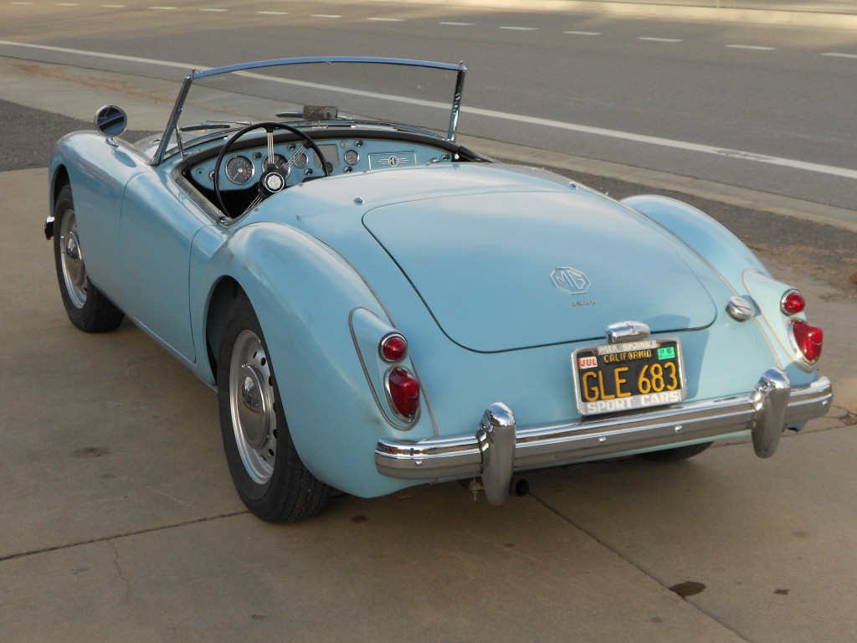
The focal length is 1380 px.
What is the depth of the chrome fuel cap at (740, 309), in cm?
369.4
